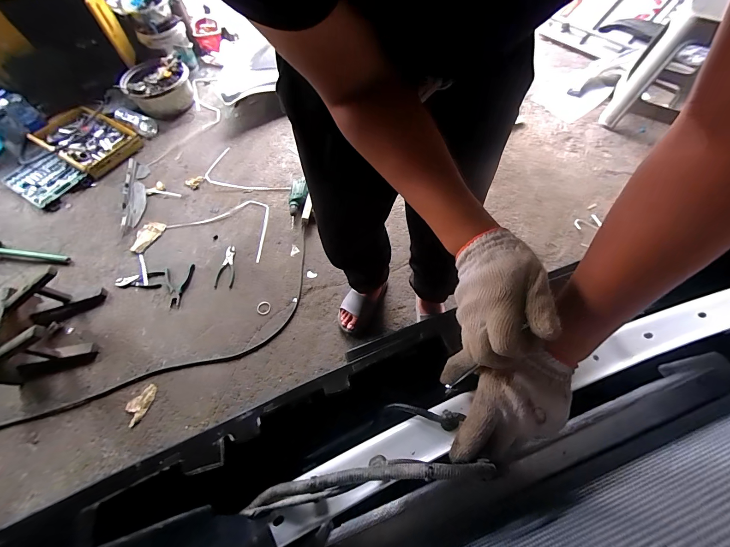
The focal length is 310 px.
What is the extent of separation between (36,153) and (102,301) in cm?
103.8

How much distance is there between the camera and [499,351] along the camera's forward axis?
27.6 centimetres

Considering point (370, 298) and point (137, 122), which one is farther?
point (137, 122)

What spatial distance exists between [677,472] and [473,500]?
21.3cm

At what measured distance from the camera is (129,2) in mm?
1563

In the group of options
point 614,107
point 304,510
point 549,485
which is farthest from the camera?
point 614,107

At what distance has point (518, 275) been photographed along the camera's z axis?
28.3 centimetres

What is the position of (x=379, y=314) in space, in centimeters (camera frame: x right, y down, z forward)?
(5.3, 15.5, 115.0)

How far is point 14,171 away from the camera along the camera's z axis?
1577 millimetres

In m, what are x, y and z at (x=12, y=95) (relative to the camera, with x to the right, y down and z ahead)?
(-1.771, -0.896, 1.543)

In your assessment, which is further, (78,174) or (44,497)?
(78,174)

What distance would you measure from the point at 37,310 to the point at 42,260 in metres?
0.318

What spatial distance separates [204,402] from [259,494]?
89.1 centimetres

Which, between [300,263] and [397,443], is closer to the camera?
[397,443]

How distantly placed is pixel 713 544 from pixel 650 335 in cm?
23.4

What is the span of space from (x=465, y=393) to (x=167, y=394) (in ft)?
3.715

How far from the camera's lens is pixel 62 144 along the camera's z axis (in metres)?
1.599

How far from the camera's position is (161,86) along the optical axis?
5.172 ft

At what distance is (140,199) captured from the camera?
1.453 m

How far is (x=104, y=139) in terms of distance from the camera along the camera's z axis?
1.586 m

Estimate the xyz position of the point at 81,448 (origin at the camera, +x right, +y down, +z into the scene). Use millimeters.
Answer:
(-960, 594, 1039)

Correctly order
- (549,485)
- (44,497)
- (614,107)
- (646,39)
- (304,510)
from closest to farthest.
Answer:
(304,510) → (549,485) → (44,497) → (614,107) → (646,39)

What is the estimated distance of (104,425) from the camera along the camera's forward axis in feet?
3.459
